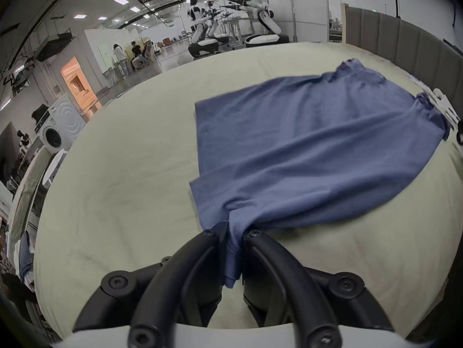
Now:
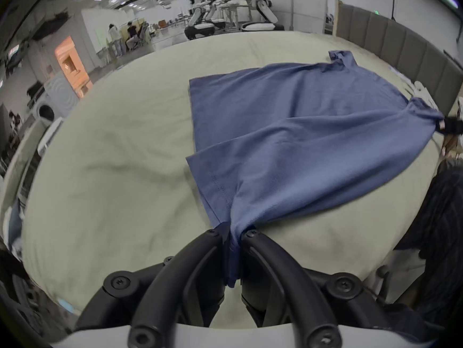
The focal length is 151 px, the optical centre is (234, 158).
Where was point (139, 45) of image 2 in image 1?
[144, 65]
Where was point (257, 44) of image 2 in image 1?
[269, 64]
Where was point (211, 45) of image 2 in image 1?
[215, 64]
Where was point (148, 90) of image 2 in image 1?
[139, 144]
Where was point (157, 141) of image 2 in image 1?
[151, 253]
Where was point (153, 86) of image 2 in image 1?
[144, 138]
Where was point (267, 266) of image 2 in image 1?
on the gripper
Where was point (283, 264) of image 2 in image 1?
on the gripper
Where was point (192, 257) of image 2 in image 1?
on the gripper
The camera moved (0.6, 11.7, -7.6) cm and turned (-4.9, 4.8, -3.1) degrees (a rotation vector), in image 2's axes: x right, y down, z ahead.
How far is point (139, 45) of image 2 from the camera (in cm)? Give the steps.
Same point in image 1: (144, 65)
Lens distortion: too large to triangulate
Estimated depth ≈ 442.7 cm
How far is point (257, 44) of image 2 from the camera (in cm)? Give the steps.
Same point in image 1: (269, 64)
Lens distortion: too large to triangulate
Estimated depth ≈ 50.9 cm
